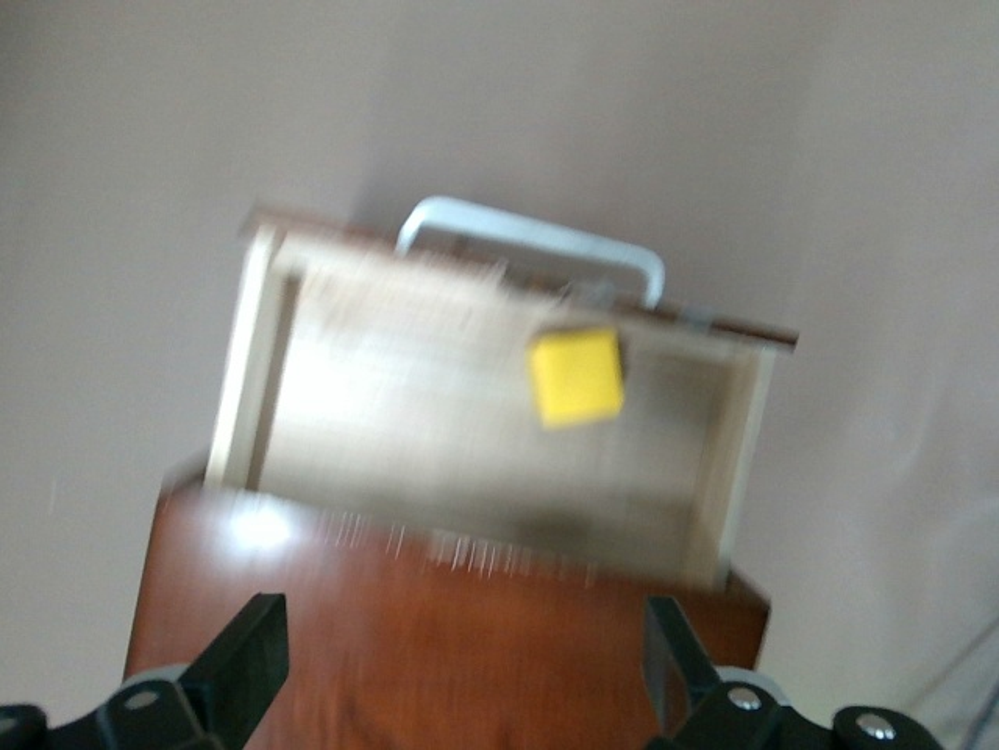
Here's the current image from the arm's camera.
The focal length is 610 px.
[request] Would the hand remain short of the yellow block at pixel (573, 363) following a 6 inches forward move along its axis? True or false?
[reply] True.
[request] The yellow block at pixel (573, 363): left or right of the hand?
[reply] The answer is right.
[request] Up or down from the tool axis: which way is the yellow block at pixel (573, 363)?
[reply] Move the gripper up.
